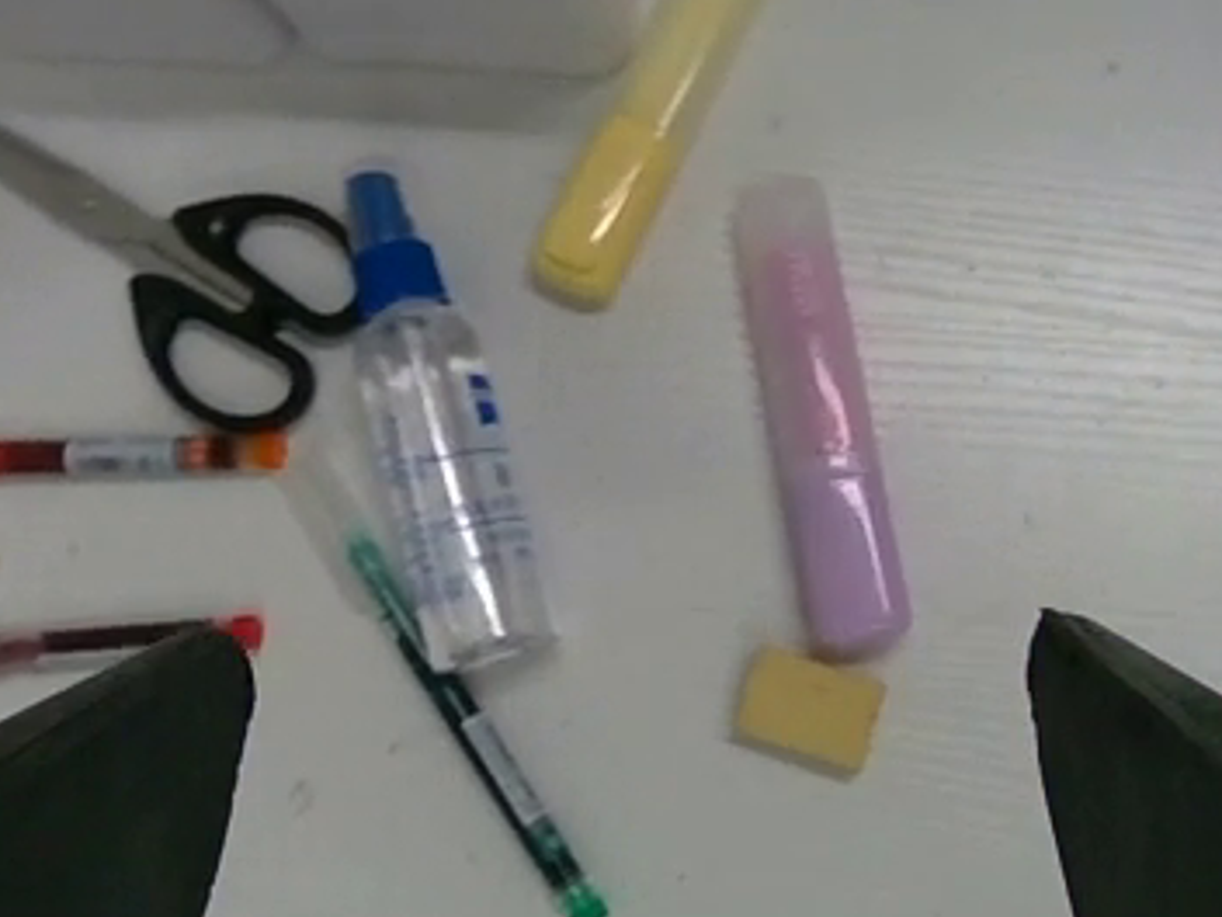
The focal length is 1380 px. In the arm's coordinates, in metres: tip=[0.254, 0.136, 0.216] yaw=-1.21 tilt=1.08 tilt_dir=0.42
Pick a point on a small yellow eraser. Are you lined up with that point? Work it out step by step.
Small yellow eraser: at (803, 710)
Spot straight below the gripper: (757, 712)
Gap right in the picture ≈ 0.011 m
Gap up in the picture ≈ 0.000 m
Picture right, in the arm's axes = (cos(yaw), sin(yaw)) = (cos(-1.21), sin(-1.21)) = (0.353, -0.936)
Picture up, in the arm's axes = (-sin(yaw), cos(yaw)) = (0.936, 0.353)
Move = gap right · picture right + gap up · picture up = 0.011 · (0.353, -0.936) + 0.000 · (0.936, 0.353) = (0.004, -0.010) m
New position = tip + move = (0.254, 0.136) + (0.004, -0.010) = (0.258, 0.126) m
Distance to move = √(0.004² + (-0.010)²) = 0.011 m
Lined up (within 0.02 m)? 0.011 < 0.02, so yes
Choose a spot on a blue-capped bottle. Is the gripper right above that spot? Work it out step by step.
Blue-capped bottle: at (425, 383)
Spot straight below the gripper: (757, 712)
Gap right in the picture ≈ -0.079 m
Gap up in the picture ≈ 0.080 m
Picture right, in the arm's axes = (cos(yaw), sin(yaw)) = (cos(-1.21), sin(-1.21)) = (0.353, -0.936)
Picture up, in the arm's axes = (-sin(yaw), cos(yaw)) = (0.936, 0.353)
Move = gap right · picture right + gap up · picture up = -0.079 · (0.353, -0.936) + 0.080 · (0.936, 0.353) = (0.047, 0.102) m
New position = tip + move = (0.254, 0.136) + (0.047, 0.102) = (0.301, 0.238) m
Distance to move = √(0.047² + 0.102²) = 0.112 m
Lined up (within 0.02 m)? 0.112 ≥ 0.02, so no
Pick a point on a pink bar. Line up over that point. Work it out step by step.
Pink bar: at (782, 227)
Spot straight below the gripper: (757, 712)
Gap right in the picture ≈ 0.008 m
Gap up in the picture ≈ 0.121 m
Picture right, in the arm's axes = (cos(yaw), sin(yaw)) = (cos(-1.21), sin(-1.21)) = (0.353, -0.936)
Picture up, in the arm's axes = (-sin(yaw), cos(yaw)) = (0.936, 0.353)
Move = gap right · picture right + gap up · picture up = 0.008 · (0.353, -0.936) + 0.121 · (0.936, 0.353) = (0.116, 0.035) m
New position = tip + move = (0.254, 0.136) + (0.116, 0.035) = (0.370, 0.171) m
Distance to move = √(0.116² + 0.035²) = 0.121 m
Lined up before the move (within 0.02 m)? 0.121 ≥ 0.02, so no
